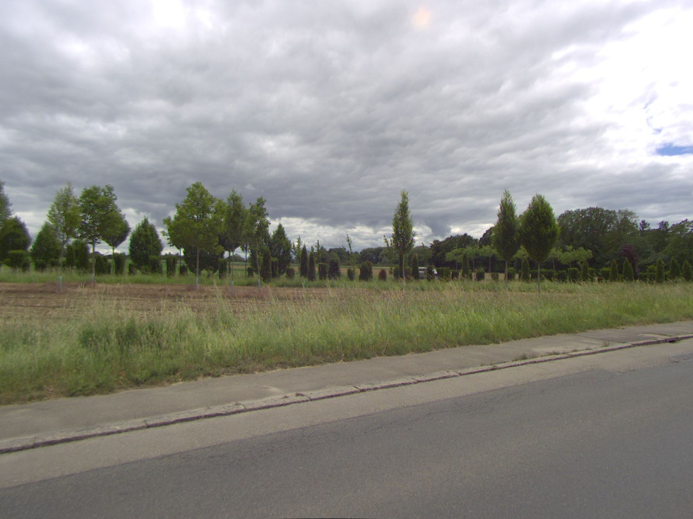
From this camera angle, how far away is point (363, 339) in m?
7.43

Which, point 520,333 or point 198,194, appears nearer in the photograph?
point 520,333

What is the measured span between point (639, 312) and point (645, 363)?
6746mm

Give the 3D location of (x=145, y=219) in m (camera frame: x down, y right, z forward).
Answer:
(-3.72, -19.56, 40.82)

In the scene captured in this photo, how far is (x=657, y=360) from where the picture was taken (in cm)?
726

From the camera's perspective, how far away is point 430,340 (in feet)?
26.4

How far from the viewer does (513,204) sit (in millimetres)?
23130

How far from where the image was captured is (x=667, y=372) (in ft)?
21.2

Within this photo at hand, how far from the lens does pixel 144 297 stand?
16202 millimetres

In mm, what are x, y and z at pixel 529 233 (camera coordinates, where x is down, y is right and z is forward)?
(-1301, 9485, 22619)

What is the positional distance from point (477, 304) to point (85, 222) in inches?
789

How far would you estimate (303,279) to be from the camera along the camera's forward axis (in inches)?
1211

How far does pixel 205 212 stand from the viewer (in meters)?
21.3

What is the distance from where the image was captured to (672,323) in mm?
11864

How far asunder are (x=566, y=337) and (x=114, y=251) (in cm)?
3438

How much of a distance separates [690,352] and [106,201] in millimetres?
23937

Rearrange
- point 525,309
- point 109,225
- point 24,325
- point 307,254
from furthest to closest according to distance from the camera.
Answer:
point 307,254 > point 109,225 > point 525,309 > point 24,325

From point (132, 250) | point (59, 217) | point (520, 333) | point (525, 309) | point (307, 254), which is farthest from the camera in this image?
point (132, 250)

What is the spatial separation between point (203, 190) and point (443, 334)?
1718 cm

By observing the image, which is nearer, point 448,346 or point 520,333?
point 448,346

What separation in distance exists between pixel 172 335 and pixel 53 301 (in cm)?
1077

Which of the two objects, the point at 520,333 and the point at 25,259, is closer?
the point at 520,333

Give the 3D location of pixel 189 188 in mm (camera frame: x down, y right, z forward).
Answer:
(-3581, -8225, 22017)
